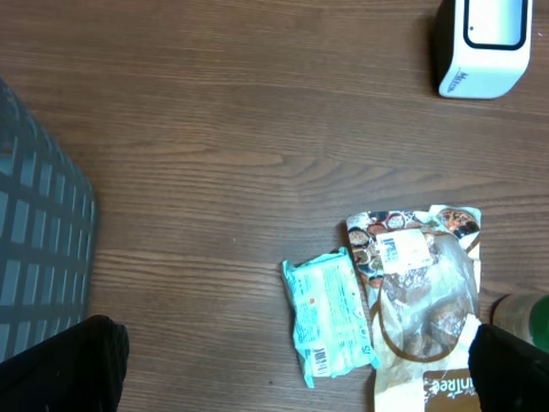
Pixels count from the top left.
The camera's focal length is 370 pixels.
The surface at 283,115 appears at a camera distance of 44 cm.
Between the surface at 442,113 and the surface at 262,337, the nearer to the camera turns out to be the surface at 262,337.
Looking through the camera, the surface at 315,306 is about 36 cm away.
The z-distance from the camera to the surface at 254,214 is 41 cm.
